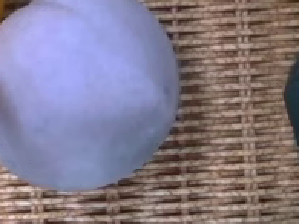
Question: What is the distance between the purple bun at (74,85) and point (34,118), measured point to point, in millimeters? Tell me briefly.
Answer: Point (34,118) lies at a distance from the purple bun at (74,85) of about 16 millimeters.

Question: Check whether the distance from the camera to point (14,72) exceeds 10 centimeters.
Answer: Yes

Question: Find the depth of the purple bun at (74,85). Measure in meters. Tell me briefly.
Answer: The depth of the purple bun at (74,85) is 0.142 meters.

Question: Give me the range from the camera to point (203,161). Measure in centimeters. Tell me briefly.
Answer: In this image, the depth of point (203,161) is roughly 20.3 centimeters.

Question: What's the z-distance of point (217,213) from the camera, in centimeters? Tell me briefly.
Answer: Seen from the camera, point (217,213) lies at a depth of 20.4 centimeters.

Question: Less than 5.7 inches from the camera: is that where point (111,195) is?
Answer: No

